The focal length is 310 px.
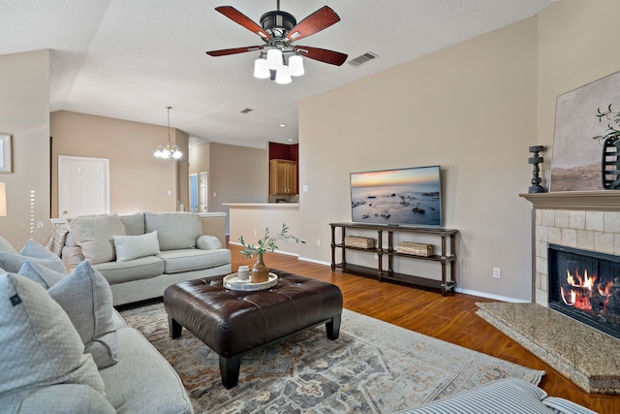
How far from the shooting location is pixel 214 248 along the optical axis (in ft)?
12.9

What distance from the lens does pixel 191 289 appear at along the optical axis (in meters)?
2.30

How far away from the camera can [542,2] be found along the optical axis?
9.37 ft

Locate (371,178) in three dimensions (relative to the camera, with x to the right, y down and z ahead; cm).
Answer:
(89, -41, 444)

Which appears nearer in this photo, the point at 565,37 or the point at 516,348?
the point at 516,348

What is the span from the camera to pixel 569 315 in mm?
2574

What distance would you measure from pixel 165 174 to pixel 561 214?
7.29 metres

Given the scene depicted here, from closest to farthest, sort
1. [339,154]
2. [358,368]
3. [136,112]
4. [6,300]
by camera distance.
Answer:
[6,300]
[358,368]
[339,154]
[136,112]

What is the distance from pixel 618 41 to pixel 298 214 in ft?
16.0

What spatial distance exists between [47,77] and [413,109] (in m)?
4.53

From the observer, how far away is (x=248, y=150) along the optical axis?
33.3 feet

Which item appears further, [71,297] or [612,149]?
[612,149]

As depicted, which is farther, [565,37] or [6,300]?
[565,37]

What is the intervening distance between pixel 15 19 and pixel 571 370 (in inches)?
206

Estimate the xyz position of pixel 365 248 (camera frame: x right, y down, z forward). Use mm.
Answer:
(791, 591, 4344)

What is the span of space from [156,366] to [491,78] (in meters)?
3.98

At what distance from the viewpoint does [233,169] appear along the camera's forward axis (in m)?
9.77

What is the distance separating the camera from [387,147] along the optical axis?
4355 millimetres

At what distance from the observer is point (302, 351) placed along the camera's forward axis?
222cm

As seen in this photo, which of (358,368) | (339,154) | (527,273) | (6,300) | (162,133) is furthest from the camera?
(162,133)

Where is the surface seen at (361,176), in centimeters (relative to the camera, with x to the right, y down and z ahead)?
(77, -45, 456)

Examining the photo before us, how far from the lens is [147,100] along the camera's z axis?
5.37m

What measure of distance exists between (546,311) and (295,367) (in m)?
2.28
